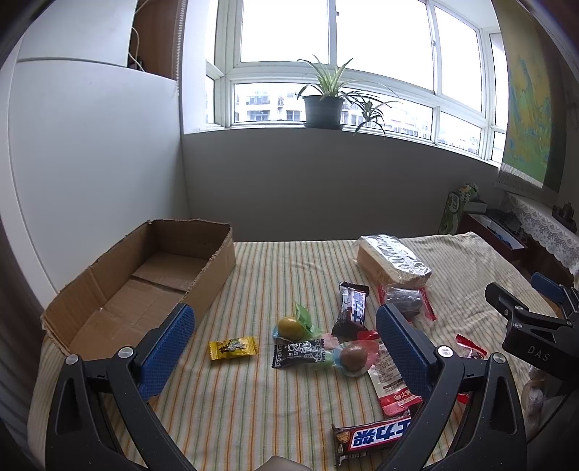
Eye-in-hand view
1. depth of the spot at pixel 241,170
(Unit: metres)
0.725 metres.
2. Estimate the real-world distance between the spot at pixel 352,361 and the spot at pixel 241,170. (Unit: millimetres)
Estimated: 683 millimetres.
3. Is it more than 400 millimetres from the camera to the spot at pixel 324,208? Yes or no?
yes
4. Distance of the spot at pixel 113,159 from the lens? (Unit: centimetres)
Around 32.6 centimetres.
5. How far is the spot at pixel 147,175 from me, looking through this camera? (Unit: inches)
Around 18.6 inches.
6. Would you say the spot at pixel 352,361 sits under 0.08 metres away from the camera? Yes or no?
no
